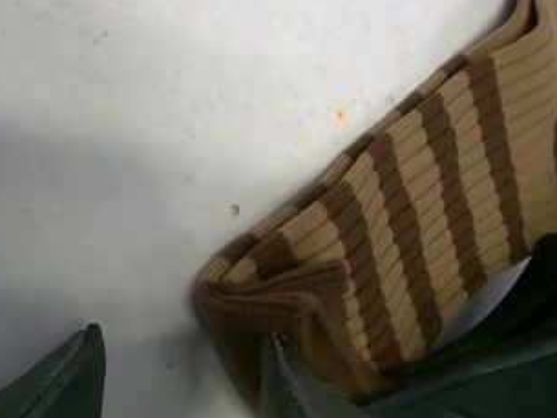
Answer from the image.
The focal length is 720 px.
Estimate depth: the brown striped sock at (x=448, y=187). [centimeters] 22.3
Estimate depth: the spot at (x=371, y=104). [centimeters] 20.5
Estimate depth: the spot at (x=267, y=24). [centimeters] 17.3
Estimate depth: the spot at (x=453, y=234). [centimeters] 22.9
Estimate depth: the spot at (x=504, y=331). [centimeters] 21.9
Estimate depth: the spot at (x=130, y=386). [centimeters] 15.7
